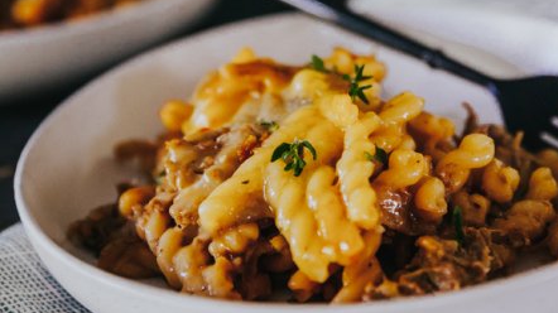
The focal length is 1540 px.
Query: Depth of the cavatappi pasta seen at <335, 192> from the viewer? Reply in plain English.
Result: Somewhere near 40.9 cm.
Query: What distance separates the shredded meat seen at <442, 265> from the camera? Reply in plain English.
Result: Somewhere near 39.7 cm.
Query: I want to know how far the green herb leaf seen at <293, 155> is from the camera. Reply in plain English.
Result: Around 42.0 cm.
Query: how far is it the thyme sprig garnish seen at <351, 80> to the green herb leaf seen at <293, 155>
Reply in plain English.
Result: I get 4.8 cm.
